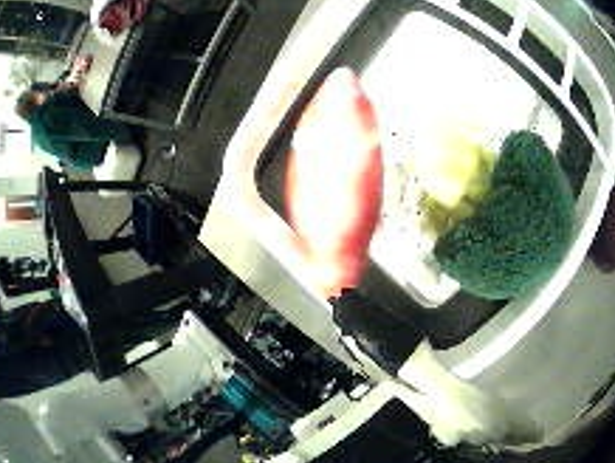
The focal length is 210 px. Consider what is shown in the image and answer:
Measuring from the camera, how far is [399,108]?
21.6 cm

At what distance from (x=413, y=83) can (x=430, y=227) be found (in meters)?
0.168

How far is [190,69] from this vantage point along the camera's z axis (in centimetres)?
115.6

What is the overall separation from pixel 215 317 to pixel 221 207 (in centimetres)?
22.1

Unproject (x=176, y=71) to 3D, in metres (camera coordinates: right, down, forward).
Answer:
(-1.012, -1.274, 1.204)

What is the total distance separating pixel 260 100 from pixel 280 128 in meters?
0.042

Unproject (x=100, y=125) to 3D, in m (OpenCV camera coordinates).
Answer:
(-1.570, -0.798, 1.020)

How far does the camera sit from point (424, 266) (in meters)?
0.238

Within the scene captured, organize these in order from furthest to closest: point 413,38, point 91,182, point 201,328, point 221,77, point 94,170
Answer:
point 94,170 > point 221,77 > point 91,182 > point 201,328 > point 413,38

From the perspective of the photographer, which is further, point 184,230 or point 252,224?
point 184,230

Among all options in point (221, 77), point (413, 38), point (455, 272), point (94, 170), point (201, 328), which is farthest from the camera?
point (94, 170)

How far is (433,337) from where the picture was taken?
0.634ft

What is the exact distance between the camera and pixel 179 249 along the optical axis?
1.115 meters

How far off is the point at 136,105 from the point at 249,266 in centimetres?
223.4

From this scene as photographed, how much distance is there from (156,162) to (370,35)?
1765 millimetres

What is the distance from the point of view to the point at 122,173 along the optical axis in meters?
1.267

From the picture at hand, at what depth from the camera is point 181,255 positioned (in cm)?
111.6

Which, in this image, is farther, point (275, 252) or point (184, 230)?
point (184, 230)

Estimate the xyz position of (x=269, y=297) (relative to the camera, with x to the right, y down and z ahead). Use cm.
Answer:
(-6.3, 11.5, 35.5)

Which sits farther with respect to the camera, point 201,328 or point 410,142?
point 201,328

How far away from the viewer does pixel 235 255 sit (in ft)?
1.210

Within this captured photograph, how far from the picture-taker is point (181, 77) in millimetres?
1189

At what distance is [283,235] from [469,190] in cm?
20.7
